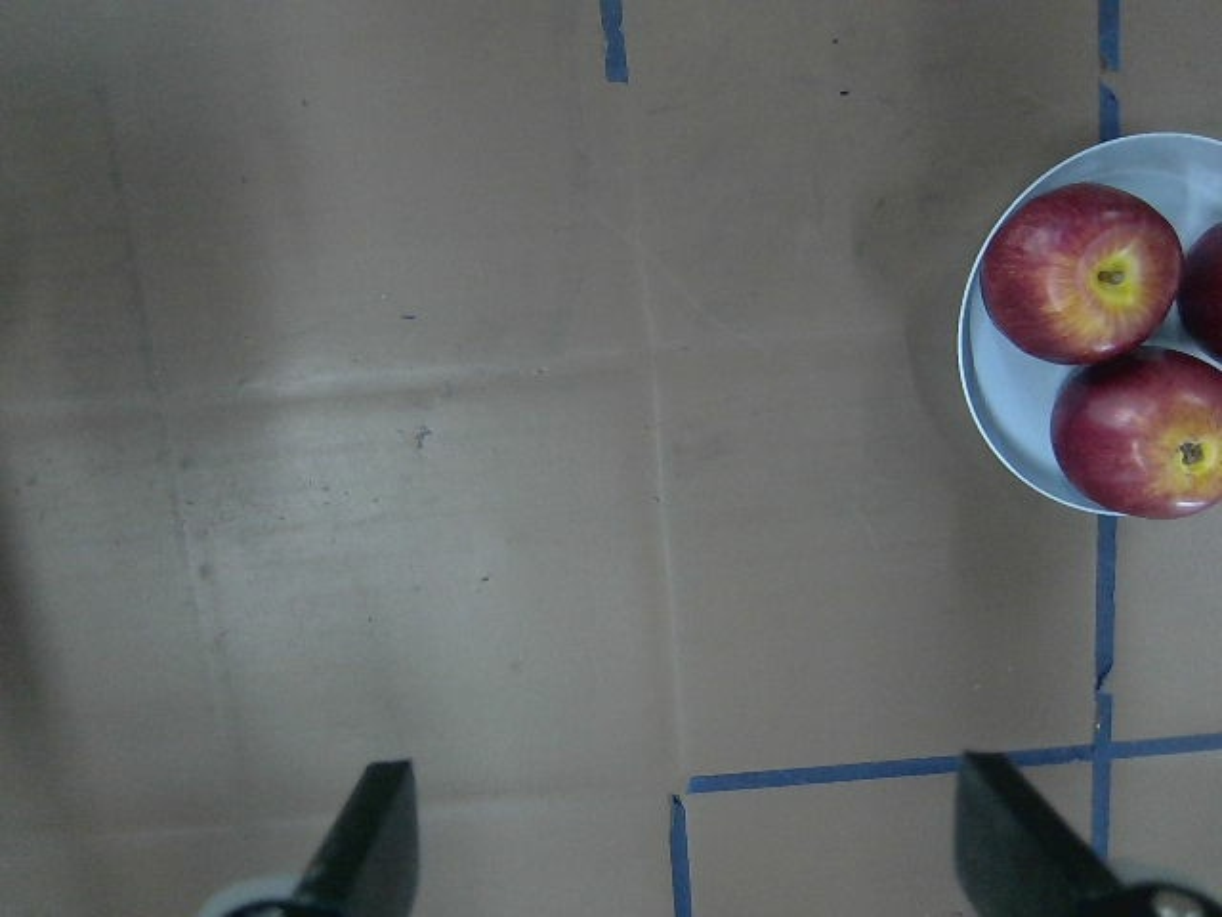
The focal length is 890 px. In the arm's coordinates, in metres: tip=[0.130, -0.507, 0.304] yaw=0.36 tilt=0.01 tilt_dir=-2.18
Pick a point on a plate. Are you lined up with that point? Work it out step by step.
Plate: at (1173, 170)
Going straight down, the gripper lands at: (644, 501)
Error right in the picture ≈ 0.257 m
Error up in the picture ≈ 0.160 m
Picture right, in the arm's axes = (cos(yaw), sin(yaw)) = (cos(0.36), sin(0.36)) = (0.936, 0.352)
Picture up, in the arm's axes = (-sin(yaw), cos(yaw)) = (-0.352, 0.936)
Move = error right · picture right + error up · picture up = 0.257 · (0.936, 0.352) + 0.160 · (-0.352, 0.936) = (0.184, 0.240) m
Goal = tip + move = (0.130, -0.507) + (0.184, 0.240) = (0.314, -0.267) m
Length of the move = √(0.184² + 0.240²) = 0.302 m
Lined up (within 0.02 m)? 0.302 ≥ 0.02, so no
